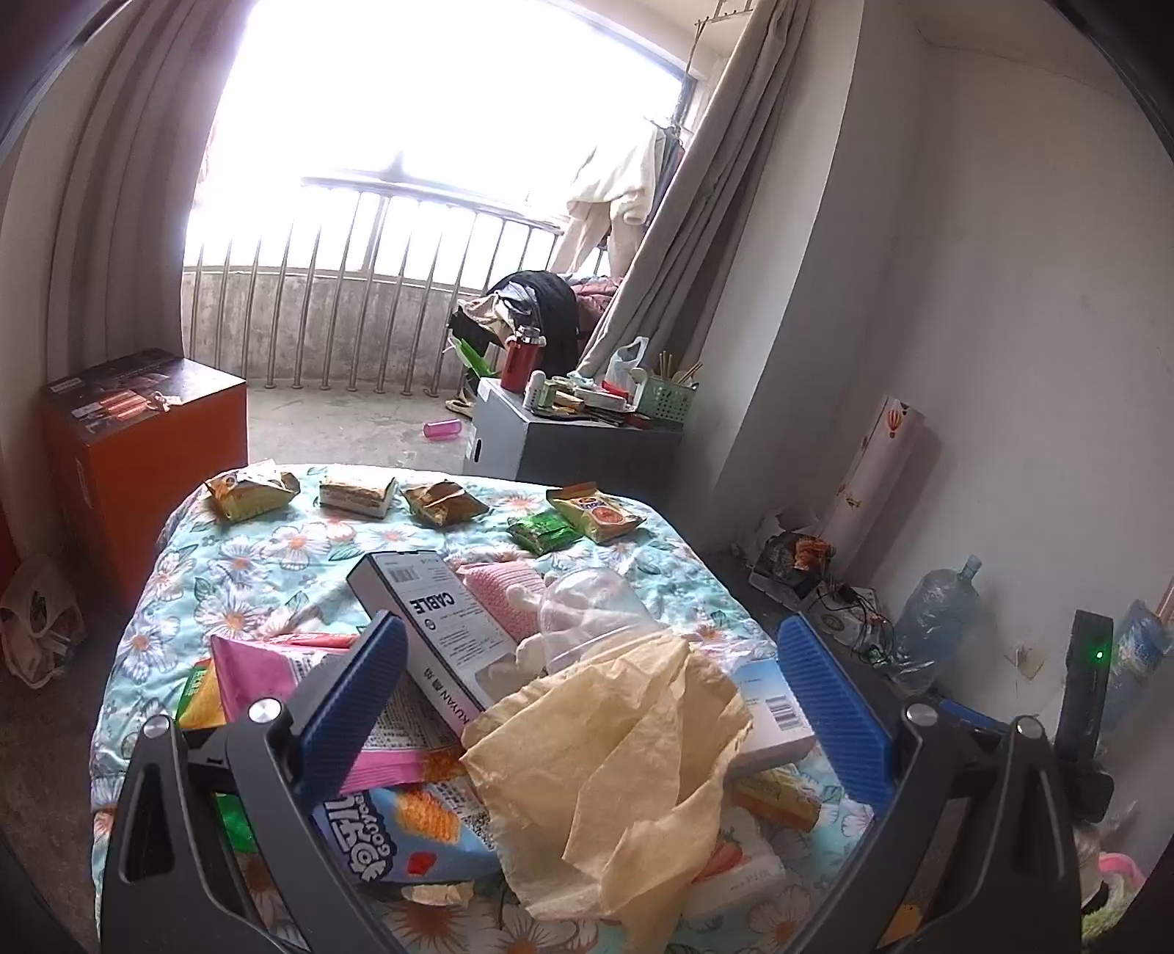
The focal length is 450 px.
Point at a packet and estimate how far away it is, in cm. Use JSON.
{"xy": [596, 514], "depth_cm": 53.3}
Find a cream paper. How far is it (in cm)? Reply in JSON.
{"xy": [596, 770], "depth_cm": 16.3}
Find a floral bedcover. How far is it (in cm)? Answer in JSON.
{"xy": [271, 574], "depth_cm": 29.5}
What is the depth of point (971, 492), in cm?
116.2
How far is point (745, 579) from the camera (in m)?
1.496
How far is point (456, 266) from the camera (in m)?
1.949
